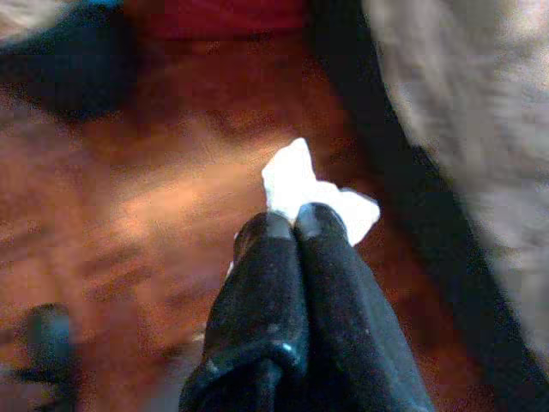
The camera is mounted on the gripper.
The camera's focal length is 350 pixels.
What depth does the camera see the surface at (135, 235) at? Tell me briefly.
The surface at (135, 235) is at a depth of 0.650m.
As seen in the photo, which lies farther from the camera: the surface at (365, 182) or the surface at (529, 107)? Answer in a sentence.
Of the surface at (365, 182) and the surface at (529, 107), the more distant from the viewpoint is the surface at (365, 182).
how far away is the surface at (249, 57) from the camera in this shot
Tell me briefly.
The depth of the surface at (249, 57) is 0.755m.
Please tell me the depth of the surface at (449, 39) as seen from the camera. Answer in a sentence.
The distance from the camera to the surface at (449, 39) is 0.372m.
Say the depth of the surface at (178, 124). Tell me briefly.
The camera depth at the surface at (178, 124) is 0.736m.
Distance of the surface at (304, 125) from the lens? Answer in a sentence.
Seen from the camera, the surface at (304, 125) lies at a depth of 0.737m.
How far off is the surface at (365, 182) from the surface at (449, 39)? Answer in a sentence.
The Euclidean distance from the surface at (449, 39) to the surface at (365, 182) measures 0.377m.
